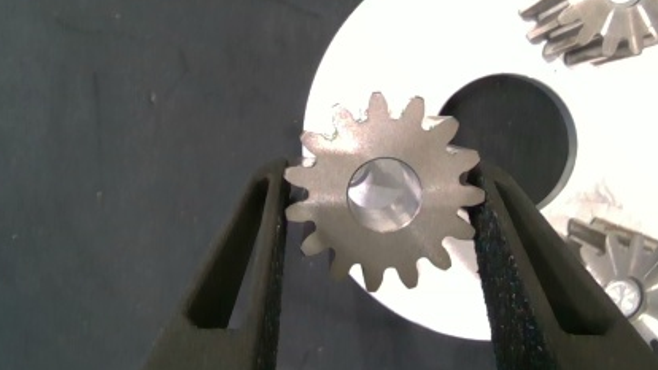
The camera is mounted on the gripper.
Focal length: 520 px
quick q: pixel [224, 312] farther from cam than pixel [627, 119]? Yes or no?
no
Please report the distance between the lens and the flat white round disc at pixel [652, 113].
177 millimeters
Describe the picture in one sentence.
A black two-fingered gripper holds a metal gear over a white disc with a round hole, with two more gears partly visible at the right, on a dark surface.
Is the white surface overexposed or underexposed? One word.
Overexposed
Pixel [58, 224] from the flat white round disc at pixel [652, 113], distance?
218 millimeters
How far is pixel [131, 291] from pixel [627, 119]?
190 millimeters
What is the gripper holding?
A metal gear
